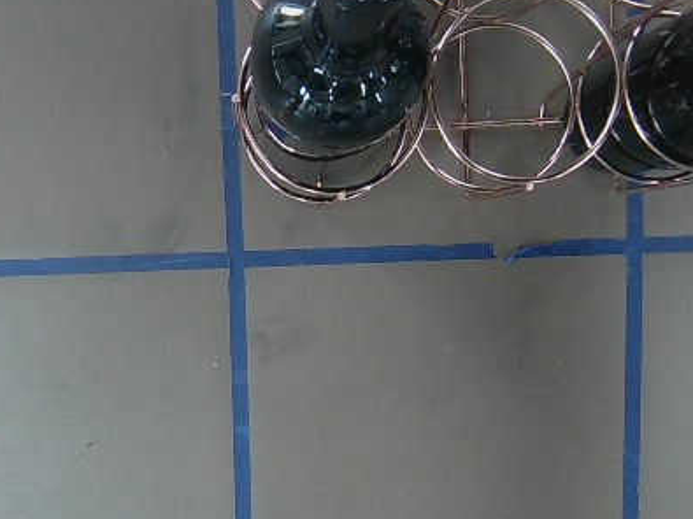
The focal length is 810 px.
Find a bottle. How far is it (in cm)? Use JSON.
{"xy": [341, 42], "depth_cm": 27.7}
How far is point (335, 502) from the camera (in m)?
0.499
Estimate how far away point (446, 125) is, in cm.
47.3
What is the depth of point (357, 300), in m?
0.486
